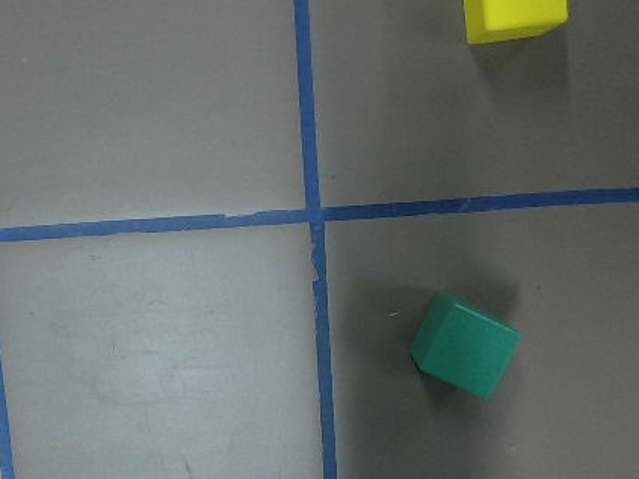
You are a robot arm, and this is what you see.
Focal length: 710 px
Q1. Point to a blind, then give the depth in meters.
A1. Blind not visible

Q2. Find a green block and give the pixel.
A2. (466, 346)

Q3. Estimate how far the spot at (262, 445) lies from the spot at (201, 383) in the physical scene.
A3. Approximately 0.067 metres

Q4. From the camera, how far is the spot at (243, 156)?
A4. Approximately 0.490 metres

